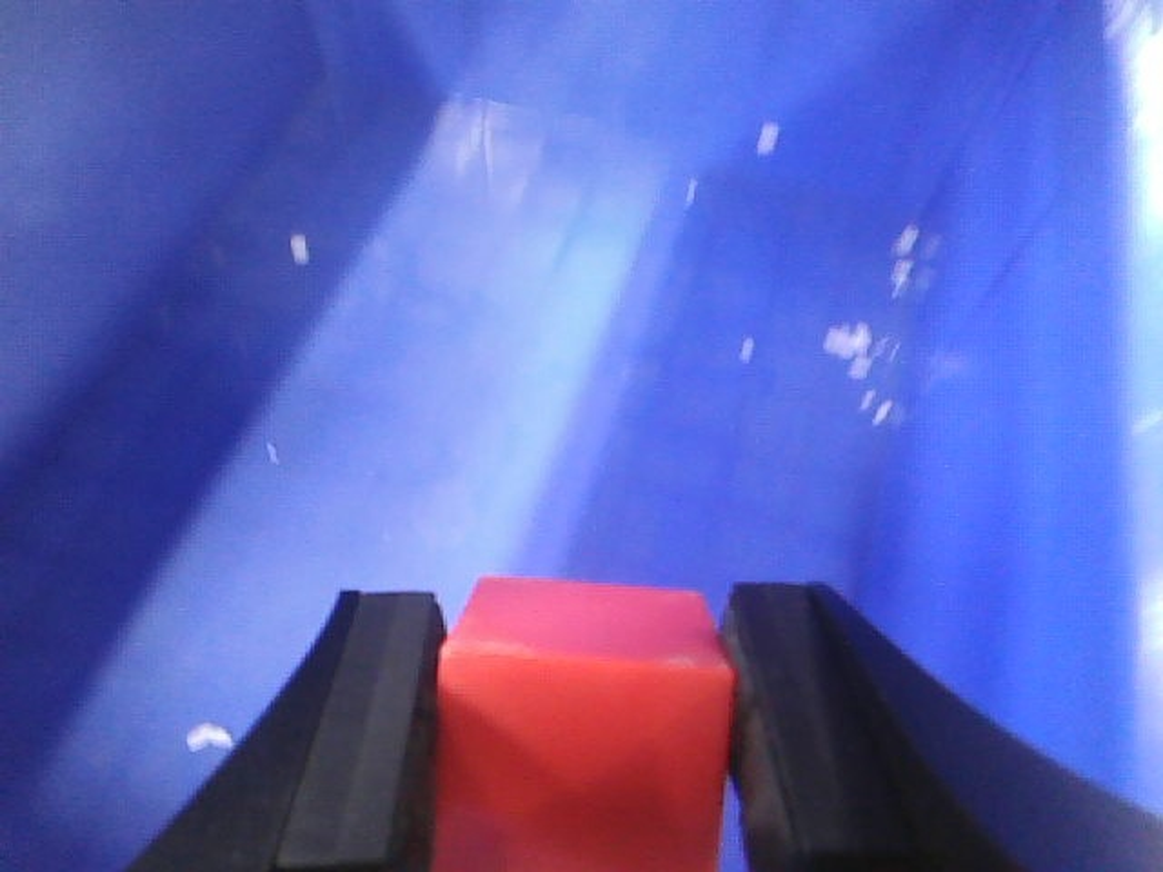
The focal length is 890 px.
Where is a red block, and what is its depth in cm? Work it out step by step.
Pixel: (584, 734)
Opposite edges: (439, 724), (728, 730)
Apparent span = sqrt((728 - 439)^2 + (730 - 724)^2) = 289 px
Real span: about 3.1 cm
Depth = focal length * real span / apparent span = 890 * 3.1 / 289 = 9.5 cm
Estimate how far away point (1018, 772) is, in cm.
7.3
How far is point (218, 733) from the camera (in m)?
0.30
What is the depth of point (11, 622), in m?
0.31
